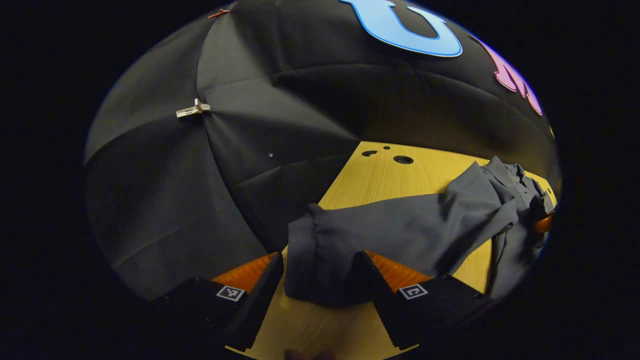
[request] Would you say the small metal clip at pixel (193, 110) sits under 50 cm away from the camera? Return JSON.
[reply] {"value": true}
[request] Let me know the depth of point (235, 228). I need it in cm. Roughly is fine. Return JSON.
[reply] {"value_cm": 42}
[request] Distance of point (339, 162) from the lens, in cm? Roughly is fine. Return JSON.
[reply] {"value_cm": 52}
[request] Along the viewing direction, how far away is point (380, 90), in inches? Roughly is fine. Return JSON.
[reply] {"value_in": 13}
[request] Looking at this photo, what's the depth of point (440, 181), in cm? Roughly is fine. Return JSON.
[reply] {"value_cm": 26}
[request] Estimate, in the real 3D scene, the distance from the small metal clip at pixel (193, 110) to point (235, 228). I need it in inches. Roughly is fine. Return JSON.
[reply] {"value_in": 16}
